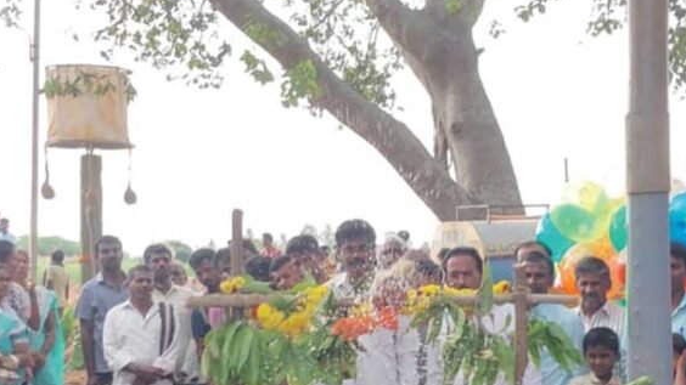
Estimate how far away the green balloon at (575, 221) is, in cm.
671.5
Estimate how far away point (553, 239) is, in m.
6.88
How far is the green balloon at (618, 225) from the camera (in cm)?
588.3
